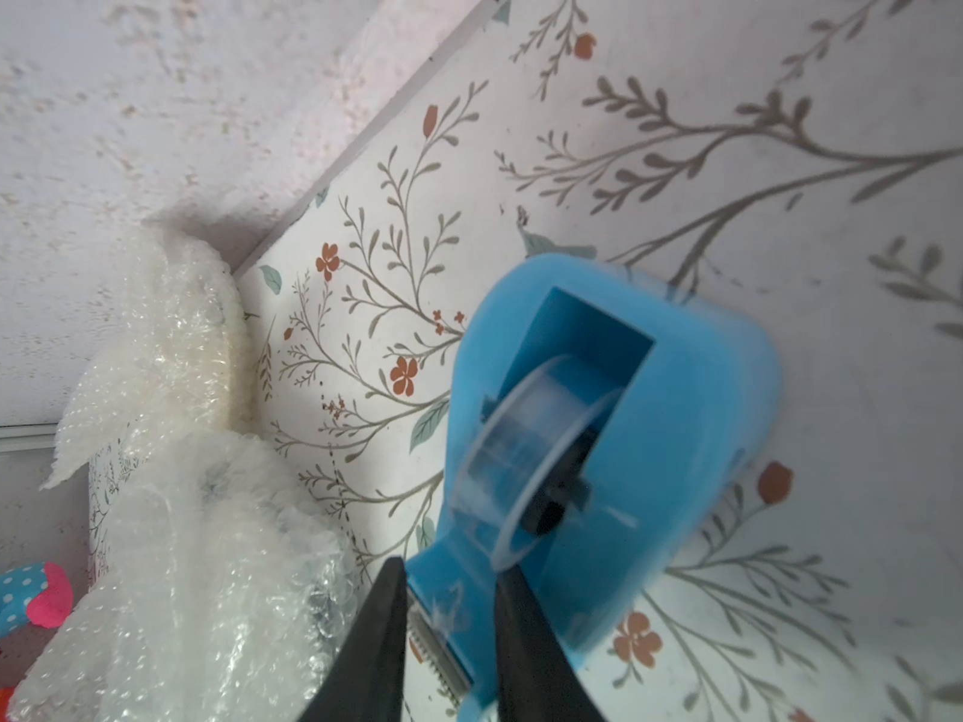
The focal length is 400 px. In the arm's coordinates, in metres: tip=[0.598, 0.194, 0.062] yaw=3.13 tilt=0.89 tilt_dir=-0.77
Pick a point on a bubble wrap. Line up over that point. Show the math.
Bubble wrap: at (207, 633)
Where the gripper would land: (452, 584)
Gap right in the picture ≈ -0.101 m
Gap up in the picture ≈ -0.039 m
Picture right, in the arm's axes = (cos(yaw), sin(yaw)) = (cos(3.13), sin(3.13)) = (-1.000, 0.012)
Picture up, in the arm's axes = (-sin(yaw), cos(yaw)) = (-0.012, -1.000)
Move = gap right · picture right + gap up · picture up = -0.101 · (-1.000, 0.012) + (-0.039) · (-0.012, -1.000) = (0.101, 0.038) m
Goal = tip + move = (0.598, 0.194) + (0.101, 0.038) = (0.699, 0.232) m
Length of the move = √(0.101² + 0.038²) = 0.108 m
Lined up before moving (within 0.02 m)? 0.108 ≥ 0.02, so no
